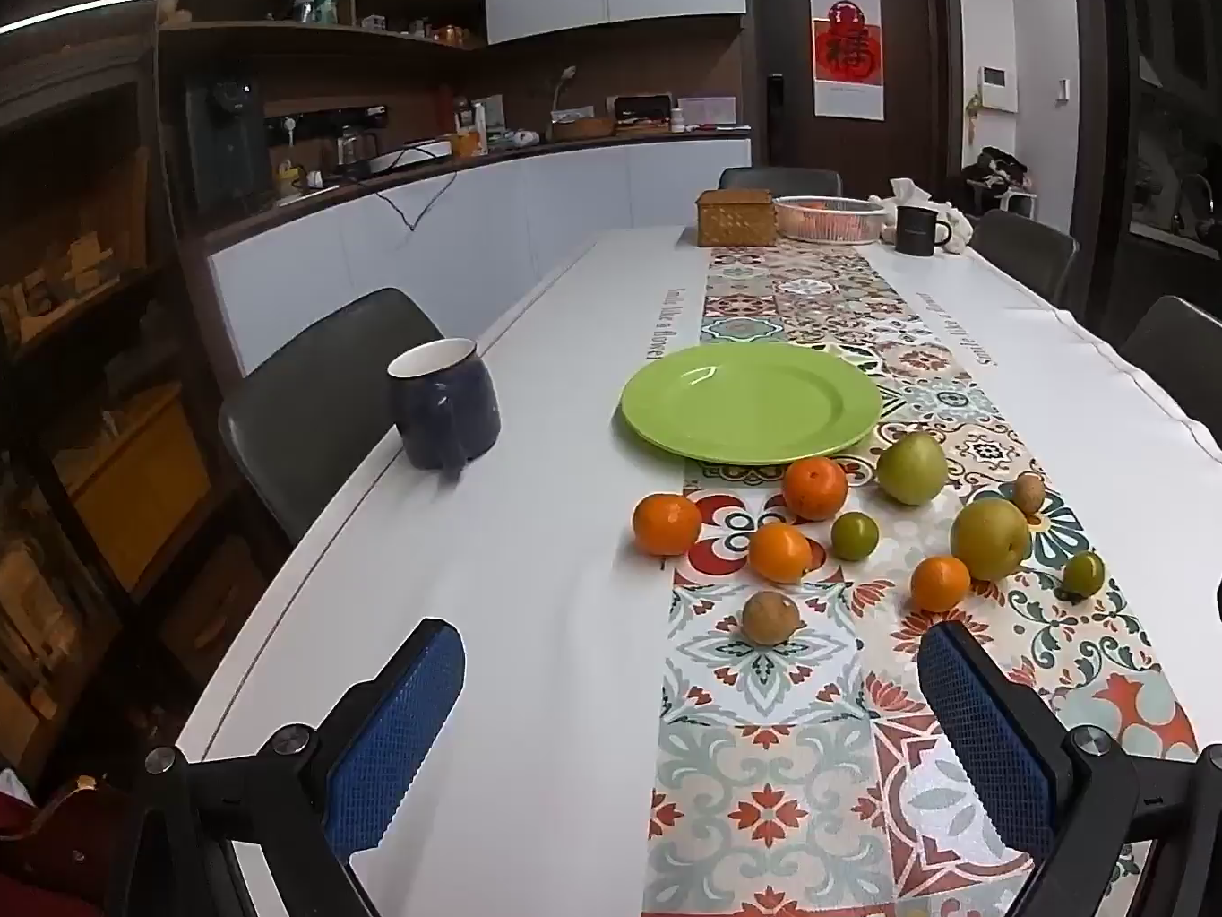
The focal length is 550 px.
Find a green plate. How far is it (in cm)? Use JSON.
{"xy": [764, 402], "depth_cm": 48.0}
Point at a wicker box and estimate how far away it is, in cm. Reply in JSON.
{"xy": [729, 216], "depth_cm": 102.2}
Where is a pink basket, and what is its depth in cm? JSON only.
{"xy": [804, 216], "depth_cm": 106.8}
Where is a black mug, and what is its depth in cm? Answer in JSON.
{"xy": [440, 386], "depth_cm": 38.7}
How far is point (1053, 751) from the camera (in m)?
0.061
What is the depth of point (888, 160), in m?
2.215
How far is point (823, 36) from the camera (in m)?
1.894
